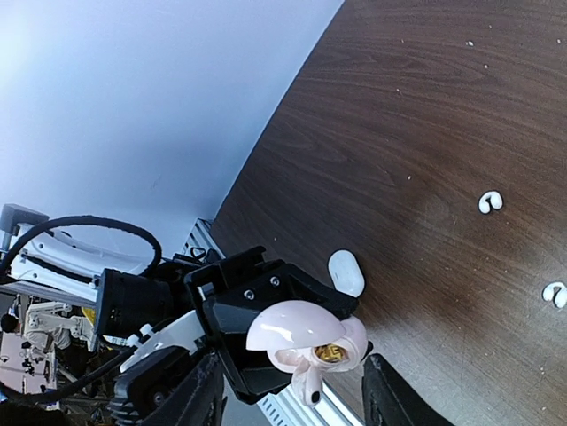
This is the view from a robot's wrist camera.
What distance lies between the earbud near (x=493, y=200) and the tips of the gripper?
29.8 centimetres.
